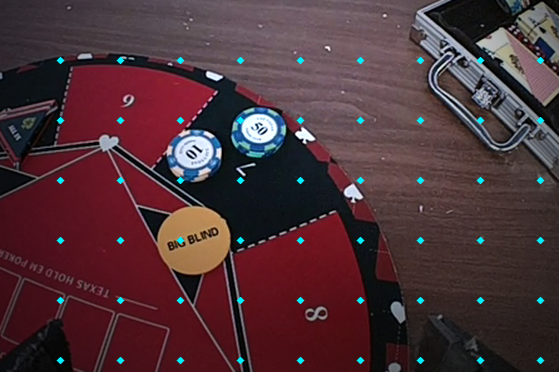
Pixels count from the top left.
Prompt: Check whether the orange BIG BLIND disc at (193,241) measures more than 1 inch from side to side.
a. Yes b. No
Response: a.

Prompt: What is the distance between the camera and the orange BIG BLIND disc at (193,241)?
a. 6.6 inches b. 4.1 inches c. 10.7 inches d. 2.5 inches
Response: c.

